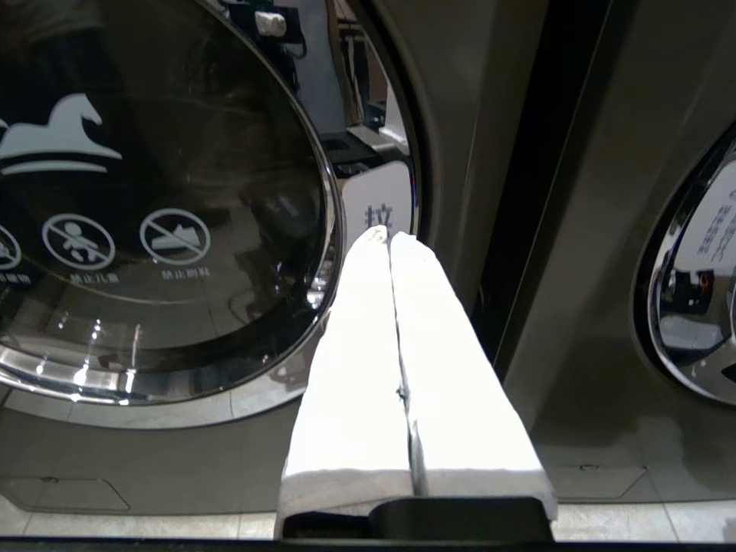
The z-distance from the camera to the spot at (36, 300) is 42.0cm.
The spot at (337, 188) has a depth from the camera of 36.1cm.
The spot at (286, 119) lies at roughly 32.5cm from the camera.
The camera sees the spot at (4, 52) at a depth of 29.0cm.
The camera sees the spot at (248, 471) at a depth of 65.0cm.
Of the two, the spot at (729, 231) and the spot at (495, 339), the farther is the spot at (495, 339).
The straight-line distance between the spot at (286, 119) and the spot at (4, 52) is 17.2cm.
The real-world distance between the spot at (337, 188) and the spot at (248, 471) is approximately 45.4cm.
